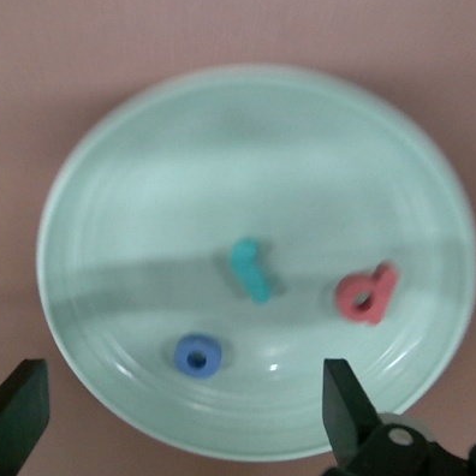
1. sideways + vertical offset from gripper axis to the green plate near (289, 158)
Right by 4.3 cm, then up by 7.4 cm.
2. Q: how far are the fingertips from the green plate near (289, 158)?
10.1 cm.
